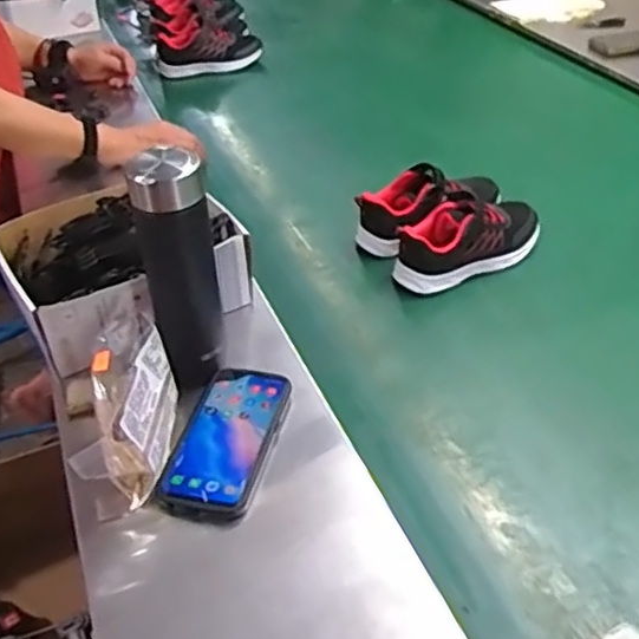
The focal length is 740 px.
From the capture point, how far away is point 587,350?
30.03 inches

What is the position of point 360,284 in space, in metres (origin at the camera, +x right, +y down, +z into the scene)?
(0.050, -0.042, 0.889)

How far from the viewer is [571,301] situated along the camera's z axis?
0.825 m

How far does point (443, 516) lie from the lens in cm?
62.0

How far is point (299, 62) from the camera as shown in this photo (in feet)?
4.839

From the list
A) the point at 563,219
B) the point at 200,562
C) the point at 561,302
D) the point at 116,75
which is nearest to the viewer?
the point at 200,562

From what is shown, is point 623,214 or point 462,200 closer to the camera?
point 462,200

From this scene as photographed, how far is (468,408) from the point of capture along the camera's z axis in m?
0.722

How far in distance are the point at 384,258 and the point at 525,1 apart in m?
0.936

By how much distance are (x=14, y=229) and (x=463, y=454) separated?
527 millimetres

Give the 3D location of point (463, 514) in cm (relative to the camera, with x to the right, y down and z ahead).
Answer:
(12.1, 16.4, 62.1)

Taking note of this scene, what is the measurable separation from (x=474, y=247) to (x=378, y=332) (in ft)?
0.498

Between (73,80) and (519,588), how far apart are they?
3.812 feet

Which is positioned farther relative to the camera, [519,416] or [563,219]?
[563,219]

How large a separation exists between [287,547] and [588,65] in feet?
3.709

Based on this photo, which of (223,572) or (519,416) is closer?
(223,572)

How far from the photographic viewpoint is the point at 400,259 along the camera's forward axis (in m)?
0.859

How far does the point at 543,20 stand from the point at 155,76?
778 millimetres

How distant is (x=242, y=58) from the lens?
142.0cm

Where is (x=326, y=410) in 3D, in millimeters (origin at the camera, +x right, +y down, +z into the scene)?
(7, 86, 702)

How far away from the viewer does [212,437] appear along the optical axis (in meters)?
0.654

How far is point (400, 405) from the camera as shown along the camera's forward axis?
72.9 cm

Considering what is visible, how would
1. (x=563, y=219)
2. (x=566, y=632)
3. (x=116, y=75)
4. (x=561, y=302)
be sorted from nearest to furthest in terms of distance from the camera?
(x=566, y=632)
(x=561, y=302)
(x=563, y=219)
(x=116, y=75)
